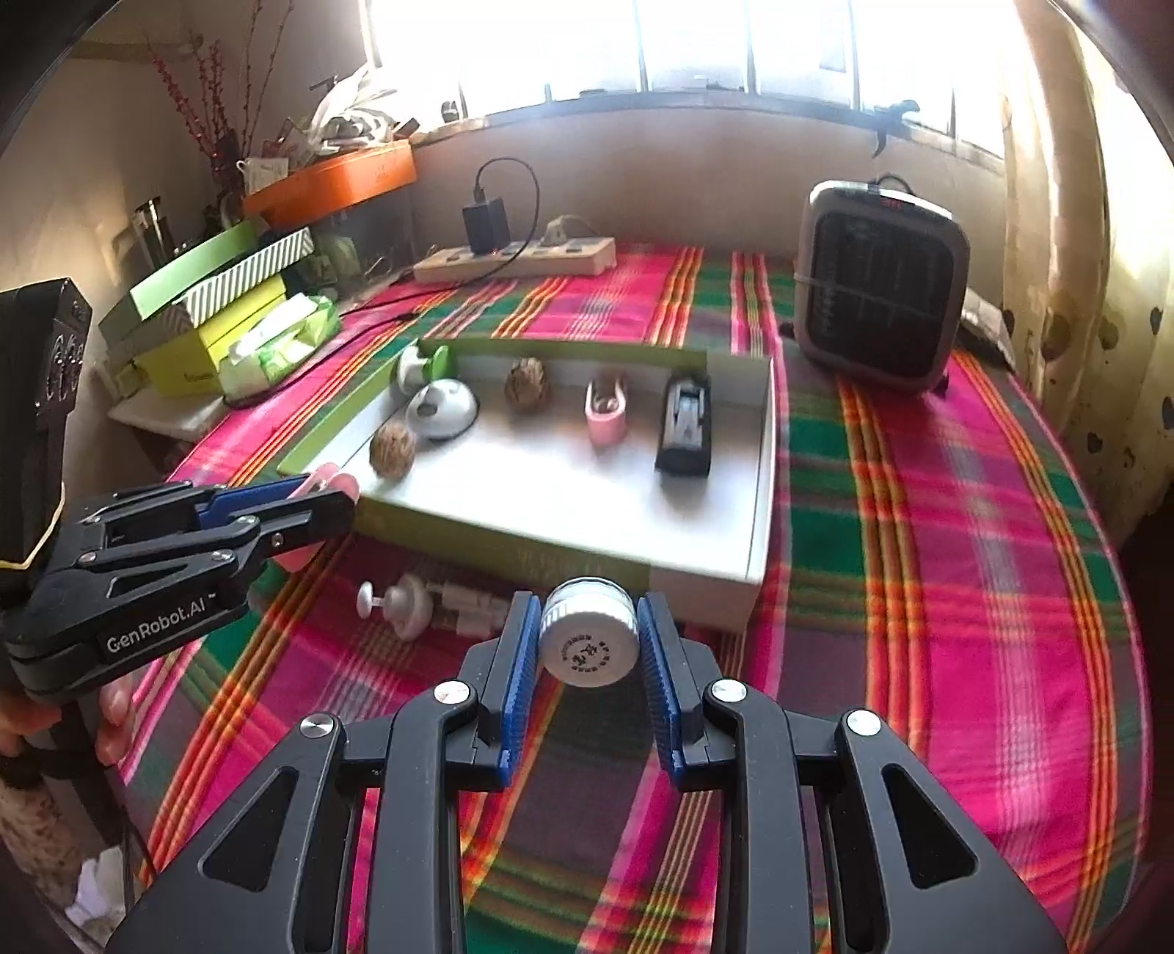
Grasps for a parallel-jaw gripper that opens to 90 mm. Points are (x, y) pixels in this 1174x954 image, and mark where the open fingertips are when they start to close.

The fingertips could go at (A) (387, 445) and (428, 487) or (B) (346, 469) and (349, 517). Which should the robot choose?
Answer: A

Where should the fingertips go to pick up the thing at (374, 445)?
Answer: [[364, 489], [432, 446]]

